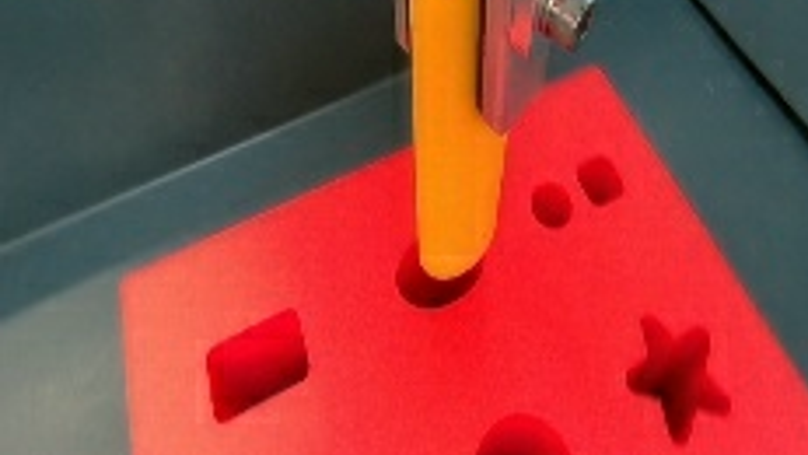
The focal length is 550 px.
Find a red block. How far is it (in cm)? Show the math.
Position in the image: (323, 421)
Edge pixels: (127, 346), (778, 346)
Size in the image = 778 - 127 = 651 px
True size ≈ 24.5 cm
Depth = focal length * true size / size in the image = 550 * 24.5 / 651 = 20.7 cm
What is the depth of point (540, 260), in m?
0.222
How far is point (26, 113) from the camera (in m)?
0.257
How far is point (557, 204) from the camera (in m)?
0.243
